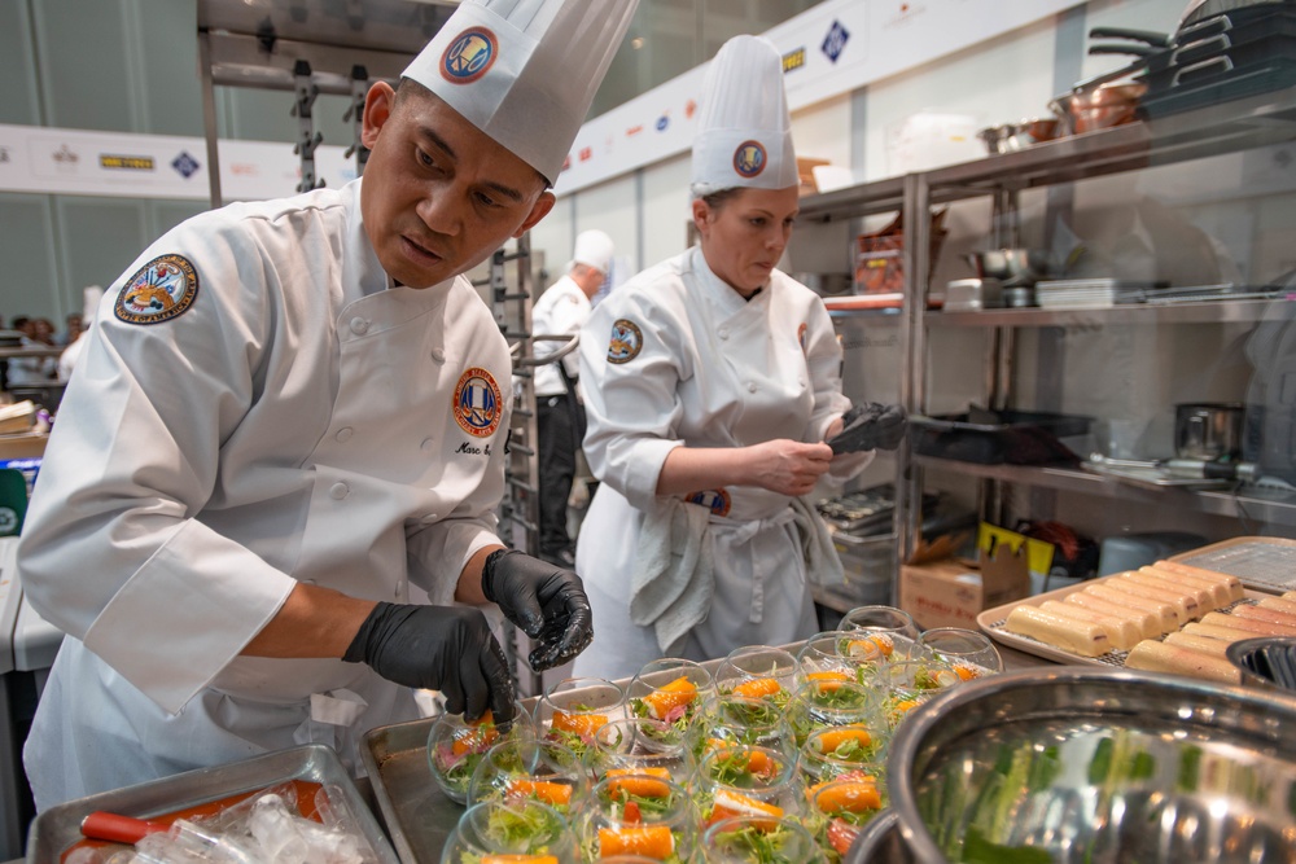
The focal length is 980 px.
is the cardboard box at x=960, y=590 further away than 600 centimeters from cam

no

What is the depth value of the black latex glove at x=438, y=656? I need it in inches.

42.5 inches, roughly.

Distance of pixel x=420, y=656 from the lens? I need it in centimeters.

It's roughly 108.3 centimeters from the lens.

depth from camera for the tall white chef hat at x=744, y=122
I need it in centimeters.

186.7 centimeters, roughly.

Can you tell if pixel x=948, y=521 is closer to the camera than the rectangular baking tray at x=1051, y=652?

no

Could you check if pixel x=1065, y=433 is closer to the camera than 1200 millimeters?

no

